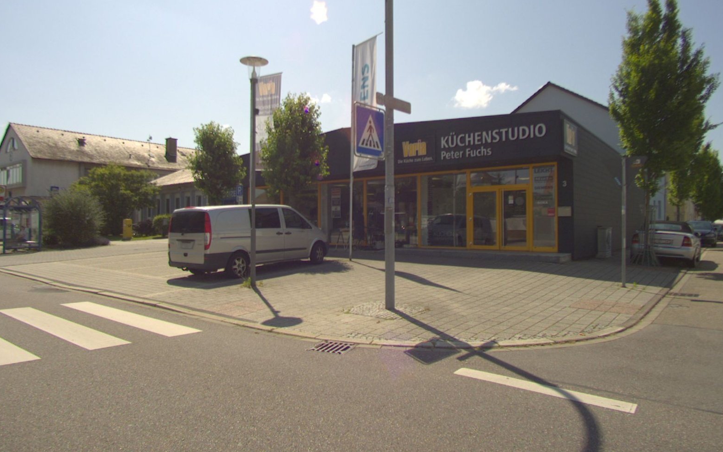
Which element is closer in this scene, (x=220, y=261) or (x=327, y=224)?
(x=220, y=261)

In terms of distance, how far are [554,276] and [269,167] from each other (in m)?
9.26

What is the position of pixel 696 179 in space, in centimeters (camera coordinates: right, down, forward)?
(1626, -221, 2386)

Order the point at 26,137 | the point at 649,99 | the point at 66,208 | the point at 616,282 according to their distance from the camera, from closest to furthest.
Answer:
the point at 616,282, the point at 649,99, the point at 66,208, the point at 26,137

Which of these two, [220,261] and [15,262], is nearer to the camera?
[220,261]

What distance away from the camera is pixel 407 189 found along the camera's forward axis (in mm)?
24184

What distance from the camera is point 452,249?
17.5m

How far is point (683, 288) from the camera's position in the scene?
11379 mm

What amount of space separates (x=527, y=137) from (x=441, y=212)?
303 inches

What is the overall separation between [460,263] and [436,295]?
5.58 m

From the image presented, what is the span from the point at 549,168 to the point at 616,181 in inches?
188

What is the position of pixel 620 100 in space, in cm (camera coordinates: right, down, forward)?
(766, -365, 1431)

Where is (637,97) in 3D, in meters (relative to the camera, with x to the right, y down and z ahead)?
(8.08, -3.67, 14.22)

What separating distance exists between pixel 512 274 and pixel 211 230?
7.69m

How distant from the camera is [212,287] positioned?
10.6 m

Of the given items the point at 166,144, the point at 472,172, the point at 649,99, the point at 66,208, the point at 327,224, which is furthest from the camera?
the point at 166,144

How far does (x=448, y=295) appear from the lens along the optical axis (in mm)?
9605

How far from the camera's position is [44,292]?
10.4m

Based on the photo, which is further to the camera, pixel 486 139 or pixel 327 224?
pixel 327 224

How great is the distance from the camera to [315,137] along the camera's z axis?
15498 millimetres

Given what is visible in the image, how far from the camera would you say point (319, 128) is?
15369mm

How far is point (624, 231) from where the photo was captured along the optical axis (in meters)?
10.4

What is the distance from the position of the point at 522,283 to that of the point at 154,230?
1144 inches
